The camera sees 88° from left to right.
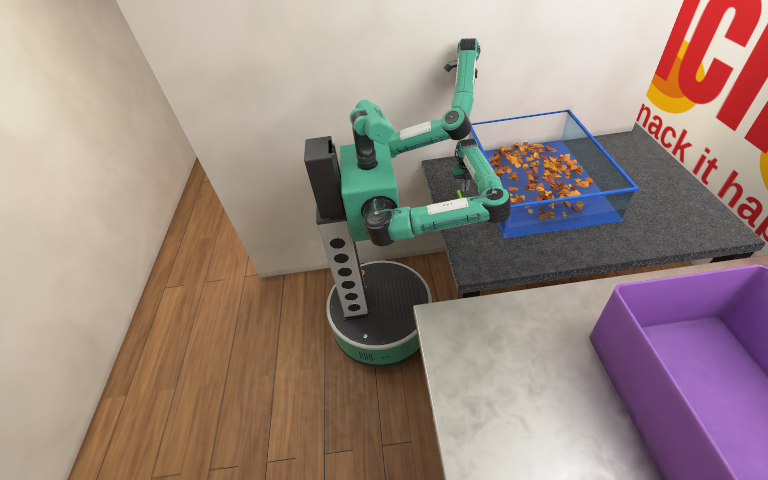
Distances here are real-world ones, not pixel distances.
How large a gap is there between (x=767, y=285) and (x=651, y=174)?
2.886ft

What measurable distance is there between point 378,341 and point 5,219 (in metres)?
1.812

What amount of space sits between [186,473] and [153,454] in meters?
0.222

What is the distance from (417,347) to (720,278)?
4.342ft

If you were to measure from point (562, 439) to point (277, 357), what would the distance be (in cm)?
160.3

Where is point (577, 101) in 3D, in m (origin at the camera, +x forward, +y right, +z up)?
(2.001, 0.977, 0.700)

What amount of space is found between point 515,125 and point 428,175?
0.523 meters

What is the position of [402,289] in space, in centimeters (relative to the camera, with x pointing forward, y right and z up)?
(219.4, 10.2, -27.4)

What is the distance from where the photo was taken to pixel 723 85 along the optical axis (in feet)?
6.767

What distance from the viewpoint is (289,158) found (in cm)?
206.7

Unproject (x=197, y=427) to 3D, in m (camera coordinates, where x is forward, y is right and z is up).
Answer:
(2.048, -0.964, -0.970)

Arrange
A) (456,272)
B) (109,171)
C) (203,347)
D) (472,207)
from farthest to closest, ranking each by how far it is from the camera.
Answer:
1. (109,171)
2. (203,347)
3. (456,272)
4. (472,207)

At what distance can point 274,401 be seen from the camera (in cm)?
210.4

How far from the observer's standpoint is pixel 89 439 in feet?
6.760

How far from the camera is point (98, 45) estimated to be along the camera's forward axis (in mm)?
2634

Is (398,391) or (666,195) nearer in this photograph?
(666,195)

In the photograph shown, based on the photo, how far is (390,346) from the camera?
1963 millimetres

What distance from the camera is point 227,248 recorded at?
294.4 cm

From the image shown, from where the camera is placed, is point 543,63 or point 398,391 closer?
point 543,63

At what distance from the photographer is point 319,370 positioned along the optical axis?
220.0cm

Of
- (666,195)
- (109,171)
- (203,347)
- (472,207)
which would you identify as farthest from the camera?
(109,171)

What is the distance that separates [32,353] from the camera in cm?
184.6

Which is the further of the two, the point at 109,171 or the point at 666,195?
the point at 109,171
